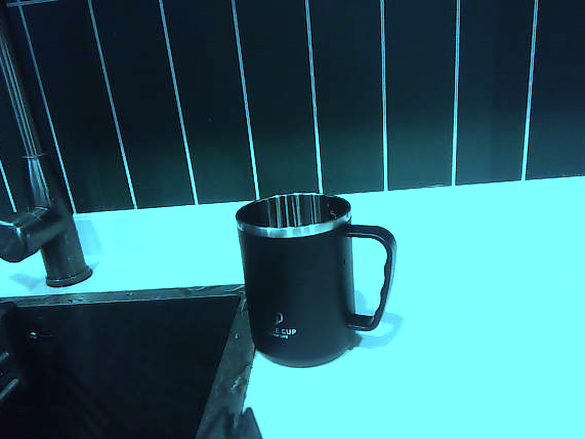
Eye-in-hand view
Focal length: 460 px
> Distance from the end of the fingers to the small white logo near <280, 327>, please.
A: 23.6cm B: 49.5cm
A
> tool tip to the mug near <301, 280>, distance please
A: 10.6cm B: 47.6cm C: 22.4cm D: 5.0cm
C
